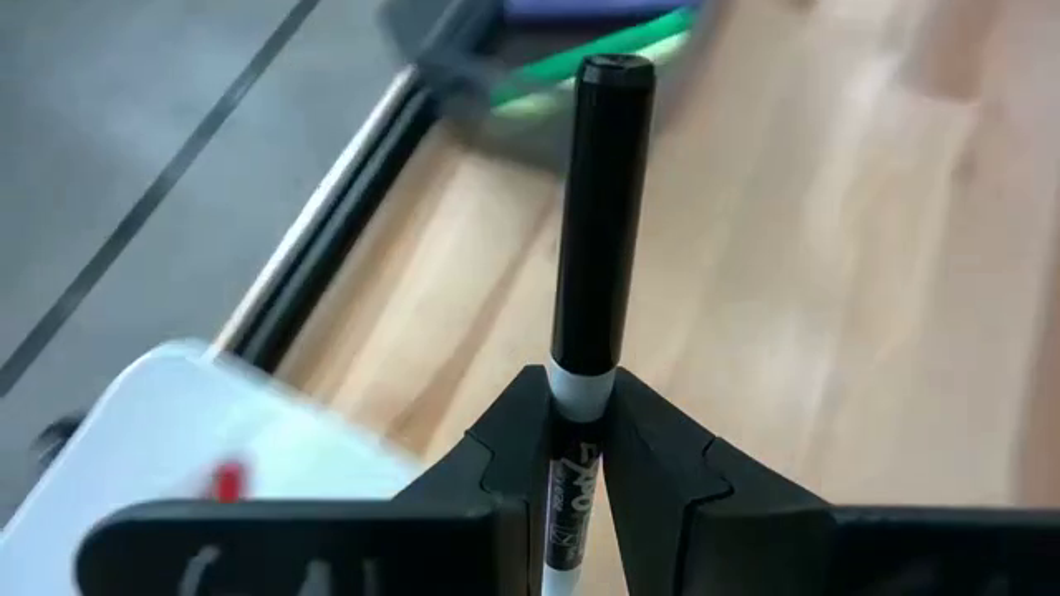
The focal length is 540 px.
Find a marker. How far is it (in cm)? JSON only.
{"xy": [616, 75], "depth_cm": 6.8}
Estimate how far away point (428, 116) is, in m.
0.323
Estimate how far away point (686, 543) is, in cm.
6.3
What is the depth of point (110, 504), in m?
0.204
